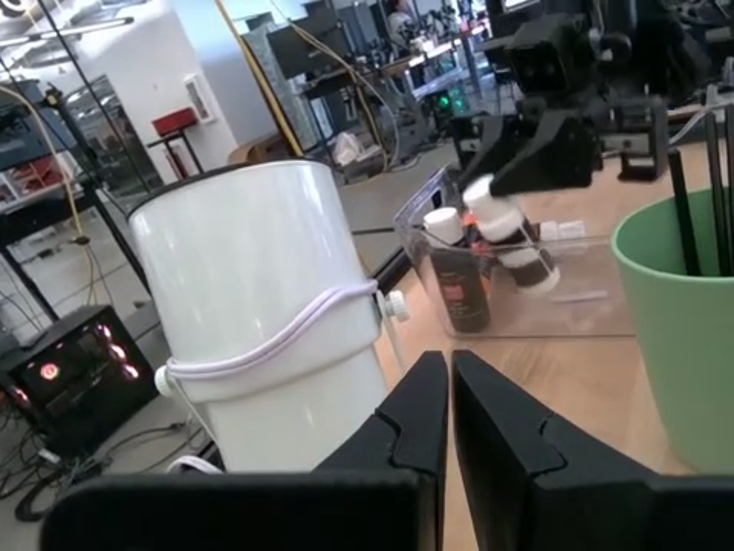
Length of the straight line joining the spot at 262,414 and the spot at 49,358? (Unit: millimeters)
2272
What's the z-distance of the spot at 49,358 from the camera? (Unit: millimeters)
2096
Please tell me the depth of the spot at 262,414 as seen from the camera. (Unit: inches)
8.7
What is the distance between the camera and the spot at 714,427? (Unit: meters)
0.199
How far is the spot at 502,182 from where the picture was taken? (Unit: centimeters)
33.5
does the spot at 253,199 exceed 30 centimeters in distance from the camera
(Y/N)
N
